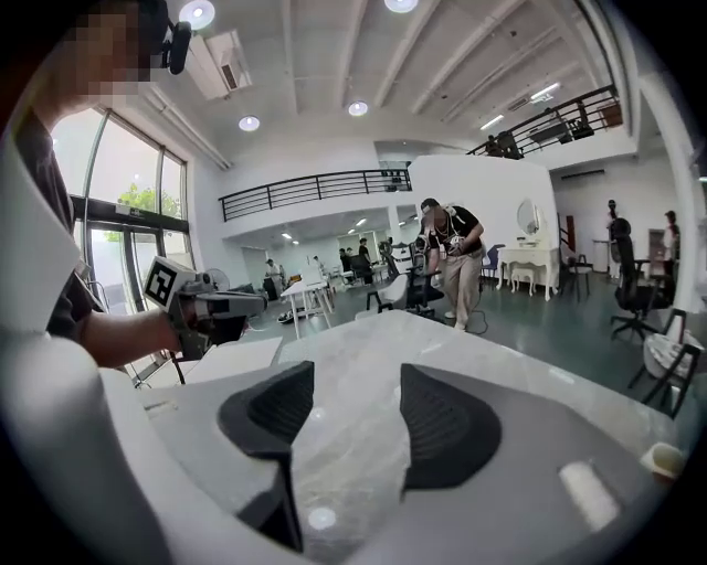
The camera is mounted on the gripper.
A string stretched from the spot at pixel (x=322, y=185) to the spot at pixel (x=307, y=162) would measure 96 centimeters.
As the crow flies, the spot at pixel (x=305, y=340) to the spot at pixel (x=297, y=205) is 509 centimeters.
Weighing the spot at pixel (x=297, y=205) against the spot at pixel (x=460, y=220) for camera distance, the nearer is the spot at pixel (x=460, y=220).
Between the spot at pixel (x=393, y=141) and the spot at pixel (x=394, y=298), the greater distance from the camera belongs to the spot at pixel (x=393, y=141).
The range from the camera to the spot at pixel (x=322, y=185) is 488 centimeters.
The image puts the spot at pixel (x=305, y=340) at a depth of 74 centimeters.
